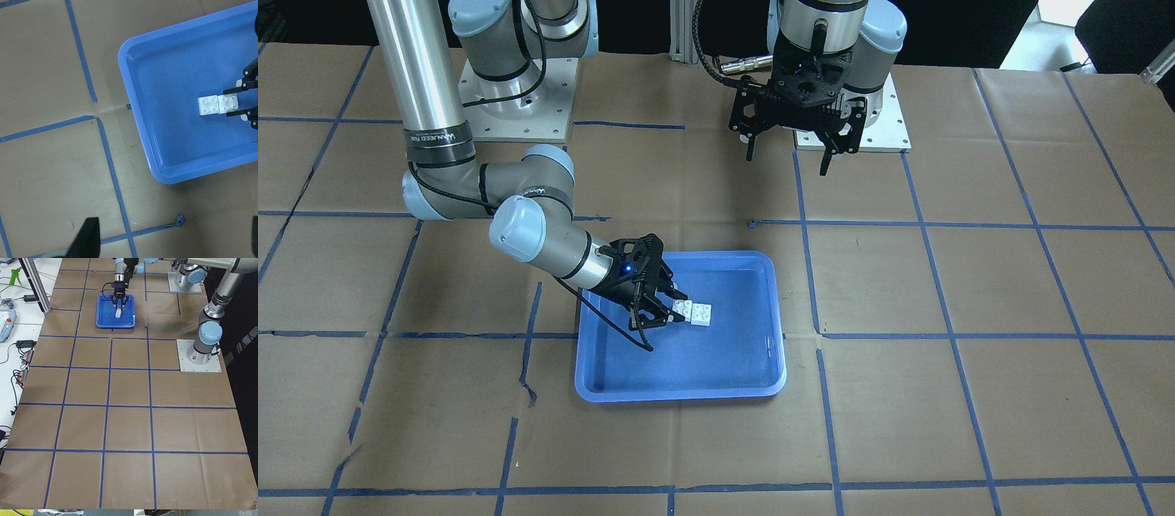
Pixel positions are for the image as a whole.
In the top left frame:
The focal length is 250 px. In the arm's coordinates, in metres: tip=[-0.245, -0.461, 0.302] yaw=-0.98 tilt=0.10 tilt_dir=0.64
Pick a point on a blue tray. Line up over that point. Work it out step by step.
Blue tray: at (140, 134)
Going straight down, the gripper lands at: (166, 157)
Error right in the picture ≈ -0.046 m
Error up in the picture ≈ 0.046 m
Picture right, in the arm's axes = (cos(yaw), sin(yaw)) = (cos(-0.98), sin(-0.98)) = (0.557, -0.830)
Picture up, in the arm's axes = (-sin(yaw), cos(yaw)) = (0.830, 0.557)
Move = error right × picture right + error up × picture up = -0.046 × (0.557, -0.830) + 0.046 × (0.830, 0.557) = (0.013, 0.064) m
Target = tip + move = (-0.245, -0.461) + (0.013, 0.064) = (-0.232, -0.397) m
Length of the move = √(0.013² + 0.064²) = 0.065 m
Already lined up (within 0.02 m)? 0.065 ≥ 0.02, so no
